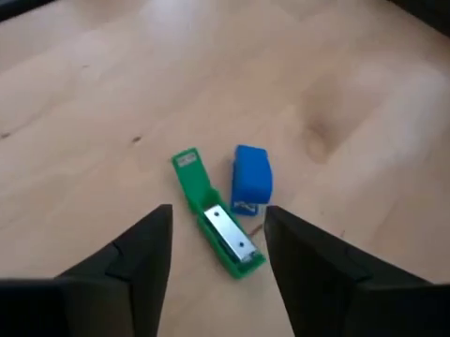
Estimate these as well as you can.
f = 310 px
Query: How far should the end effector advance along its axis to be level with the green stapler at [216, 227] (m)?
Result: 0.039 meters
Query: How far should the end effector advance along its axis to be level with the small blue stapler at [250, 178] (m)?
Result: 0.051 meters
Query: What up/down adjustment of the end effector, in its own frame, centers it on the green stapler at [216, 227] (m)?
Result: 0.027 meters down
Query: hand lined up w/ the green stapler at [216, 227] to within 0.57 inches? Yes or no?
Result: no
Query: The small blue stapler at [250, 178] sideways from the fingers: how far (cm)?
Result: 1.9 centimeters to the right
